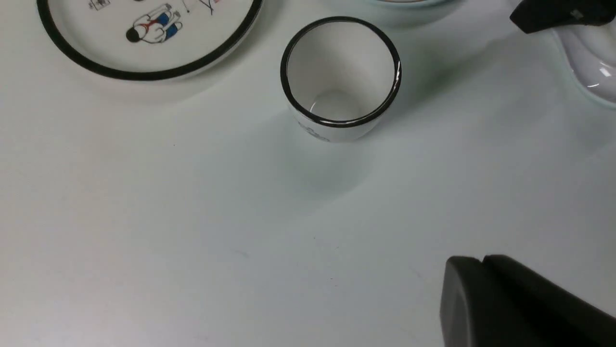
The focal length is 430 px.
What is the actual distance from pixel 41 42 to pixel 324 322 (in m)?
0.328

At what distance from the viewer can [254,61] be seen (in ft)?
1.201

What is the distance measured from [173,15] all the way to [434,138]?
24.1 cm

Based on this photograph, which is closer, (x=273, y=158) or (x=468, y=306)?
(x=468, y=306)

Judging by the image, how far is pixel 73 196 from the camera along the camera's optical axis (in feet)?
1.107

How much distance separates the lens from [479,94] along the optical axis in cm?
35.8

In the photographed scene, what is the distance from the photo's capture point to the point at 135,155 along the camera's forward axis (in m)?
0.345

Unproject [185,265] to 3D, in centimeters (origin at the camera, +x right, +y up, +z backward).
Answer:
(-9.2, -6.4, -32.4)

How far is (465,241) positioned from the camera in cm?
32.7

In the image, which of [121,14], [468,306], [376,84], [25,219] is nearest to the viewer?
[468,306]

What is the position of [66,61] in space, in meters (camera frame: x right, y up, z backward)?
(-0.203, 0.098, -0.366)

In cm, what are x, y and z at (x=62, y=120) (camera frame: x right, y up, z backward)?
(-19.9, 4.7, -35.3)

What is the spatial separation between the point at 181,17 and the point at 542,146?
1.031 ft

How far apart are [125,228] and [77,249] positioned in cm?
3.8

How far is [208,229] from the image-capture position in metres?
0.330

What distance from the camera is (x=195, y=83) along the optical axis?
1.184 ft

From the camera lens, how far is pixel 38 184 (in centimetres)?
34.0

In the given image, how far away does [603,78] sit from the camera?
1.171ft

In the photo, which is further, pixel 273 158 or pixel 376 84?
pixel 273 158

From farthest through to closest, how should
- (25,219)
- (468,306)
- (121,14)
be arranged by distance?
(121,14) > (25,219) > (468,306)

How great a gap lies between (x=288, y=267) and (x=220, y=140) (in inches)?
4.49

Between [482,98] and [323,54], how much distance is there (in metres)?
0.144

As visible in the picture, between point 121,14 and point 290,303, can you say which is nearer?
point 290,303
